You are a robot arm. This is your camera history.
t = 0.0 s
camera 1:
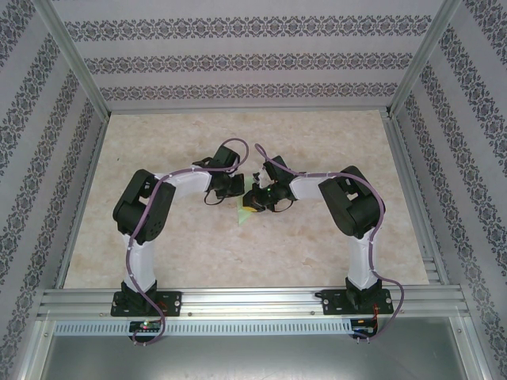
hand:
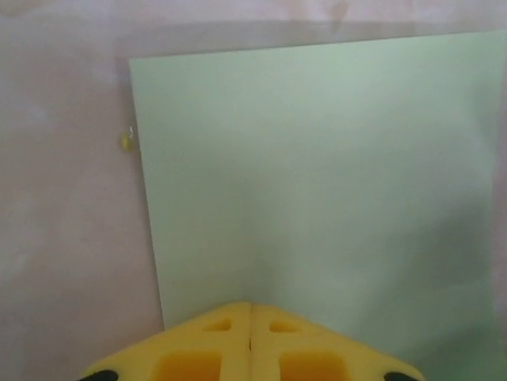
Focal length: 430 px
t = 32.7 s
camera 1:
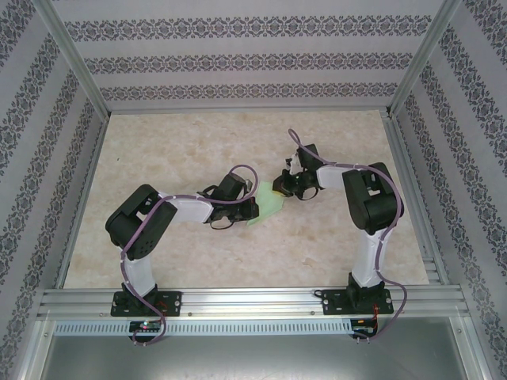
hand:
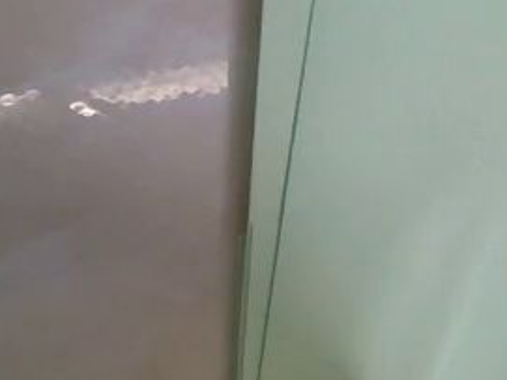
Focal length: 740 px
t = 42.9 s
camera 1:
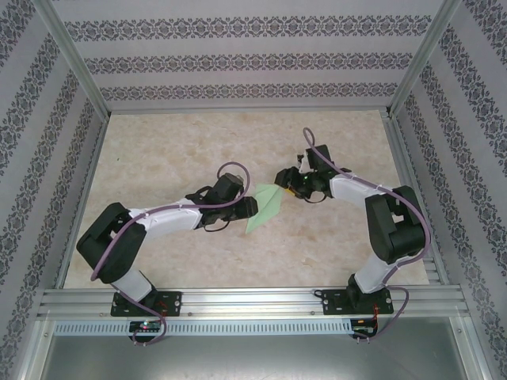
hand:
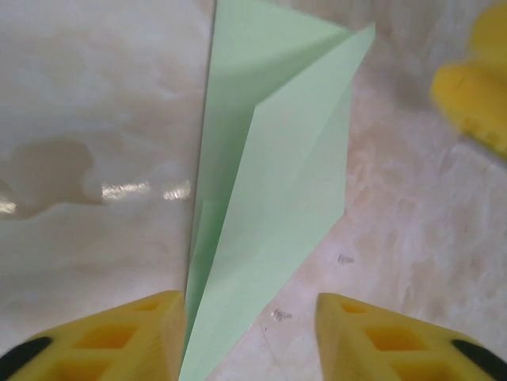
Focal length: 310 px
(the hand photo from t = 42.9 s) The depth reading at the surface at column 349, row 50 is 18.8 centimeters.
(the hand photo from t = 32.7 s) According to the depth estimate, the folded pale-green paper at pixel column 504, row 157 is 10.0 centimeters from the camera.
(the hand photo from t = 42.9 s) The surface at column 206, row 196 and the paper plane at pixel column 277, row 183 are 4.1 centimeters apart.
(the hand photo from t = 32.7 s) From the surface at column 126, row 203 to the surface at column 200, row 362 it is 2.0 centimeters.
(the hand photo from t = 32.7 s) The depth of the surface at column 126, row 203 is 7.8 centimeters.
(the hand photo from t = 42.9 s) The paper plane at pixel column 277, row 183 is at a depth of 16.3 centimeters.
